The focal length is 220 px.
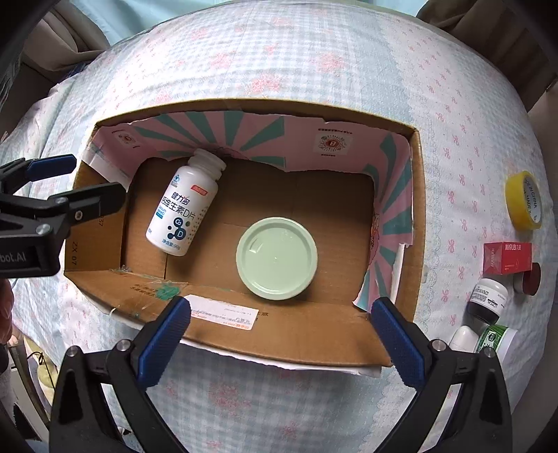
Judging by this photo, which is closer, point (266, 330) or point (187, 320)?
point (187, 320)

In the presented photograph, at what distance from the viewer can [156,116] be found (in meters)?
0.14

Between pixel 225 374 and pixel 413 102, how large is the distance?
0.42 metres

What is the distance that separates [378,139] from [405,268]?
96 mm

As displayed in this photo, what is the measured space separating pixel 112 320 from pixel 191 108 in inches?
11.60

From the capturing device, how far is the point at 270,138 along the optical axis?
161 mm

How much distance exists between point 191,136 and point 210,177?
4.6 centimetres

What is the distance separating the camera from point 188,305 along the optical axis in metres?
0.11

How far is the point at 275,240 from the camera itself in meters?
0.17

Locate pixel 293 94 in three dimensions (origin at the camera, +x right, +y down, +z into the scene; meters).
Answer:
(0.017, -0.179, 0.223)

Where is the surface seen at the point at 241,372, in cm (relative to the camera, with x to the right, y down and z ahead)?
(-4.3, 15.0, 20.3)

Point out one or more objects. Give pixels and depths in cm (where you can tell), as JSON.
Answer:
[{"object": "patterned bedsheet", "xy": [279, 63], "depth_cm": 22.9}, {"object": "dark red jar", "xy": [530, 278]}, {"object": "yellow tape roll", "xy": [523, 200]}, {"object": "black-and-white jar", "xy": [487, 300]}, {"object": "open cardboard box", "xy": [279, 331], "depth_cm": 13.9}, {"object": "pale green lid", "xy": [276, 257], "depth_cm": 17.4}]

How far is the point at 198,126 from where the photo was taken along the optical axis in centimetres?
15.8

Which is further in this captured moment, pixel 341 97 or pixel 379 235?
pixel 341 97

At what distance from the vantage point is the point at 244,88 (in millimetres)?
231

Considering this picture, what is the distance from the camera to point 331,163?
188mm

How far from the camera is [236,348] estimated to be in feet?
0.38

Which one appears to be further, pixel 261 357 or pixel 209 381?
pixel 209 381
